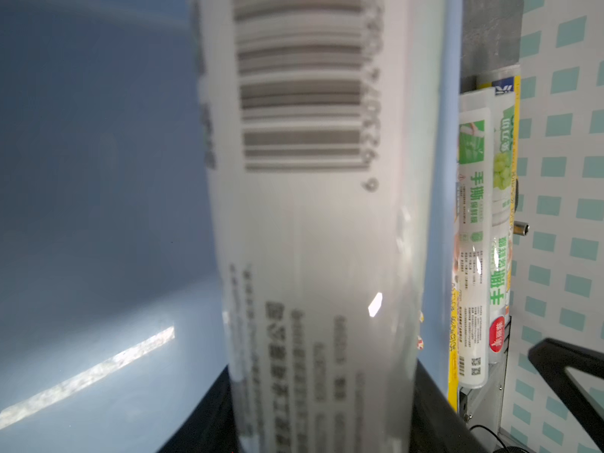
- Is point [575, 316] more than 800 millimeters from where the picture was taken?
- No
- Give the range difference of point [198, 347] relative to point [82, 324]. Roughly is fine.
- 28 millimeters
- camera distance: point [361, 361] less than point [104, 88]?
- Yes
